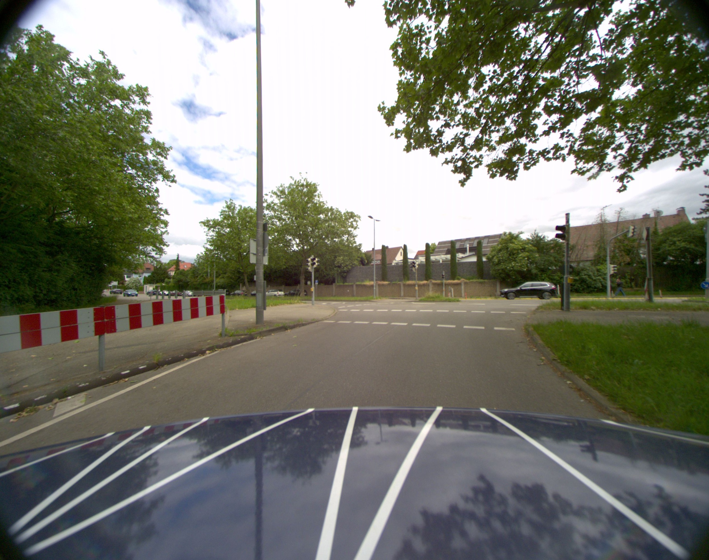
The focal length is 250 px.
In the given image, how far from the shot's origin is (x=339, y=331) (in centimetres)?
810

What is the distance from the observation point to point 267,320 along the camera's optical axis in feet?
33.3

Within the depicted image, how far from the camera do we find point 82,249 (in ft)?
69.0

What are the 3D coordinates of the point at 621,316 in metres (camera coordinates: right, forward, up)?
(8.50, 7.98, -1.07)

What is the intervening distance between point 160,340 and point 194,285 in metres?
65.2

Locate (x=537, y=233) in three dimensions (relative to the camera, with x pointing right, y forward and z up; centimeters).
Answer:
(2147, 2935, 576)

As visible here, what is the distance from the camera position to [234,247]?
34.5m

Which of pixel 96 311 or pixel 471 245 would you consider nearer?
pixel 96 311

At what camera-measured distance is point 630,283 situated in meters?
27.8

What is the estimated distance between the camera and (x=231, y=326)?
9166 millimetres

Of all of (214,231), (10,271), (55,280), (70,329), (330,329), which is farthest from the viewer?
(214,231)

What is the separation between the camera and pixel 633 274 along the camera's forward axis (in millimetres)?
27783

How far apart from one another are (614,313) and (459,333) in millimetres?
5983

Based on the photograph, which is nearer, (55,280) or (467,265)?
(55,280)

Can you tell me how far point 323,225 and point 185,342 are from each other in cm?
1857

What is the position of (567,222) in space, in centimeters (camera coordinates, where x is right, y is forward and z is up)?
(739, 867, 209)

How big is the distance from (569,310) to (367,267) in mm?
34398

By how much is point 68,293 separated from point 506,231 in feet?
129

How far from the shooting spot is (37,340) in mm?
3734

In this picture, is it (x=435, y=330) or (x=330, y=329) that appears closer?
(x=435, y=330)

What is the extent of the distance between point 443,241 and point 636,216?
37138mm

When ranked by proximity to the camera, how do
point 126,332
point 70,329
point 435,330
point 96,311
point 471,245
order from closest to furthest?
point 70,329 → point 126,332 → point 435,330 → point 96,311 → point 471,245

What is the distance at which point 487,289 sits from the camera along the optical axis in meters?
31.4
